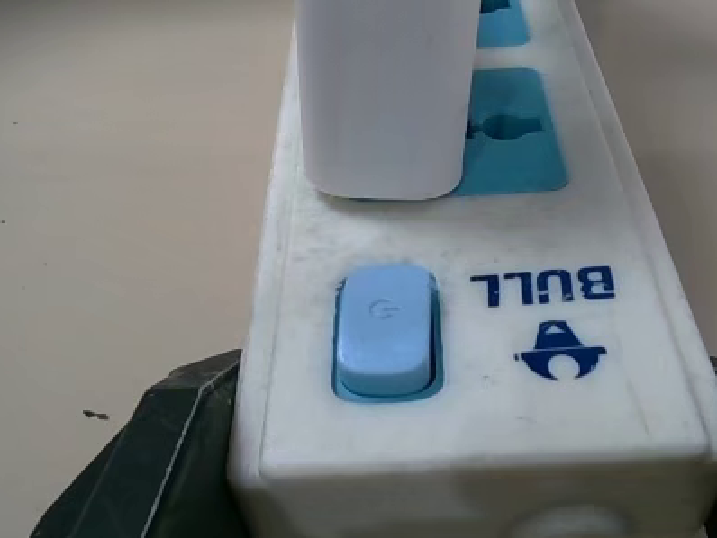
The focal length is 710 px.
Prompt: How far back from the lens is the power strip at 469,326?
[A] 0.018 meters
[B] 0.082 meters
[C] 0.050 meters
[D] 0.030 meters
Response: B

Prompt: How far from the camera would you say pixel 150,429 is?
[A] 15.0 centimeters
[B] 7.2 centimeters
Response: B

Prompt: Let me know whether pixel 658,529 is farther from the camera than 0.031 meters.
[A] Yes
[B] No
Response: A

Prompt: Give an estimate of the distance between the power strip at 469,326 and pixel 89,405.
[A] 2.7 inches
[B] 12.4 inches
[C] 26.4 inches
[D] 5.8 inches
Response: A

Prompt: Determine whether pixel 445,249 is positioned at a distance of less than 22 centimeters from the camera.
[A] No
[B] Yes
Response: B

